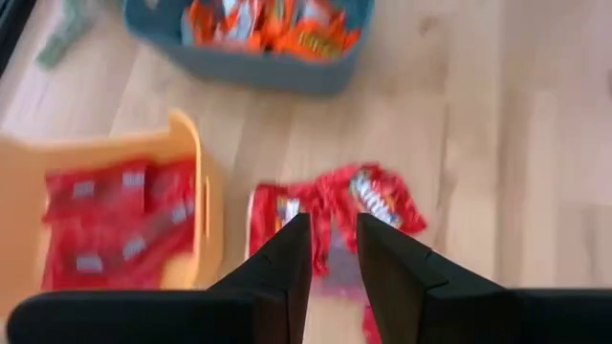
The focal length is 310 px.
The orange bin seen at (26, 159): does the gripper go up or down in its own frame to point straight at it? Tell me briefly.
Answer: You'd move down.
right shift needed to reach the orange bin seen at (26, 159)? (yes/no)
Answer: No
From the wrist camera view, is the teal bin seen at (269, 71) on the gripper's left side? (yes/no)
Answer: Yes
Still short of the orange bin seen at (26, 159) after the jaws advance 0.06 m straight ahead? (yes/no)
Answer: Yes
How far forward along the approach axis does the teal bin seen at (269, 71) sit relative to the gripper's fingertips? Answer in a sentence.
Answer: To be level with the teal bin seen at (269, 71), the gripper must still advance 17.8 cm.
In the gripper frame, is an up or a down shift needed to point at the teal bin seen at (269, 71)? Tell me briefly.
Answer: Go up.
